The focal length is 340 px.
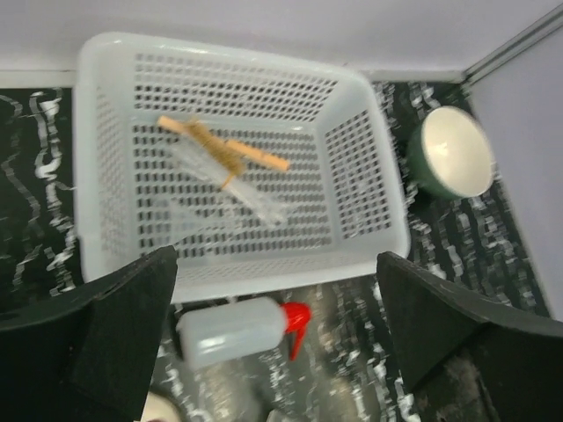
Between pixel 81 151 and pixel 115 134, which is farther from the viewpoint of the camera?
pixel 115 134

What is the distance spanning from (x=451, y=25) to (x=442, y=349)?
640mm

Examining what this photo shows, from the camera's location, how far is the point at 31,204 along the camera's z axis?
1.177 ft

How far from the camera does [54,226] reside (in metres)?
0.362

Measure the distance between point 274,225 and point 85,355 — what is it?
1.252 ft

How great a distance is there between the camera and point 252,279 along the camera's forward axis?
0.332 m

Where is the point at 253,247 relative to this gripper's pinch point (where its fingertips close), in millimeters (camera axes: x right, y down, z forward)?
(-35, 24, 294)

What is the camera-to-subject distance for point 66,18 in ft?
1.136

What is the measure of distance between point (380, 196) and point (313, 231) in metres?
0.103

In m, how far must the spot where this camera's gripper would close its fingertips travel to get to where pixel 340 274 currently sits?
0.231

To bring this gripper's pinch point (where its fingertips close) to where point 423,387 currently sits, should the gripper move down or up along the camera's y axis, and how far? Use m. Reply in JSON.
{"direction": "down", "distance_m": 0.033}

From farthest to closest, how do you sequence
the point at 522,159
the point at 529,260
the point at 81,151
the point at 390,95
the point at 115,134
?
the point at 522,159 → the point at 529,260 → the point at 390,95 → the point at 115,134 → the point at 81,151

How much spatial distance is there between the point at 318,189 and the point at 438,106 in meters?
0.356

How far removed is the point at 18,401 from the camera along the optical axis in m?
0.063

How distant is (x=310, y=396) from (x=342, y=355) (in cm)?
6.7

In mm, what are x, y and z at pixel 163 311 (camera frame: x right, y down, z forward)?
(-46, 38, 132)

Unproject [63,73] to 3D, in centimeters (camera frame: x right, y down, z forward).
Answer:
(-26.1, -16.8, 40.4)

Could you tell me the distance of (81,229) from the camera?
28.0 cm

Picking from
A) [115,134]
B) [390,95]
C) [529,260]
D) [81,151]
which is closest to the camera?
[81,151]

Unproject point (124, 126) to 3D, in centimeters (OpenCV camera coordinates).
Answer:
(-18.7, -10.4, 40.3)

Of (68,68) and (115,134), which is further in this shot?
(68,68)

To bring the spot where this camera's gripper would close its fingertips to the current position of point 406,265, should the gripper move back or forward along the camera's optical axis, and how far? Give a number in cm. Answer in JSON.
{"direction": "back", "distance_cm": 2.7}

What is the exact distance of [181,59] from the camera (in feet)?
1.213

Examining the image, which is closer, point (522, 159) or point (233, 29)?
point (233, 29)

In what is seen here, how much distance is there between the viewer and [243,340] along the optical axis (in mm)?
363

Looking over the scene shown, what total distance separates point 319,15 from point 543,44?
490 millimetres

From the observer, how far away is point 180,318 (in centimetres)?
36.3
